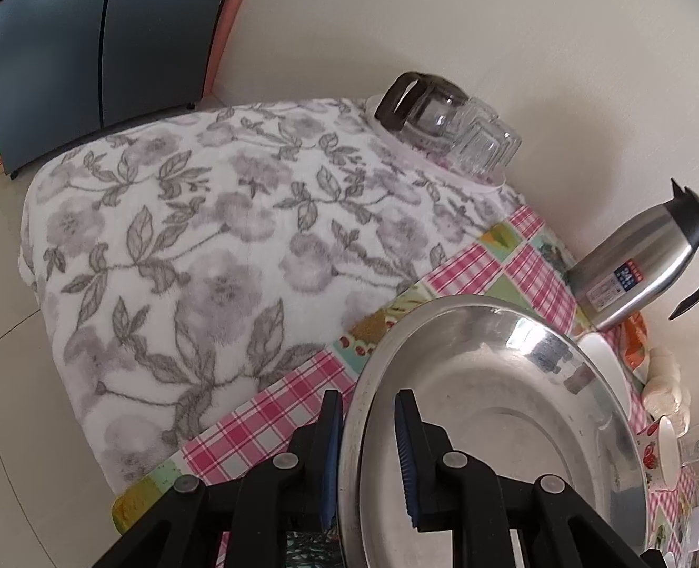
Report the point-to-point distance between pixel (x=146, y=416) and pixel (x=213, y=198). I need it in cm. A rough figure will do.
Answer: 19
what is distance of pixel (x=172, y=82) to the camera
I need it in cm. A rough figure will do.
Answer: 90
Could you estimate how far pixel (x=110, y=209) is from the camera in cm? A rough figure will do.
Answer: 22
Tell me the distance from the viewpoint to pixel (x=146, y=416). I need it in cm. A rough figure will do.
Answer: 15
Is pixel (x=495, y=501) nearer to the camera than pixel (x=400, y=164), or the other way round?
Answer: pixel (x=495, y=501)
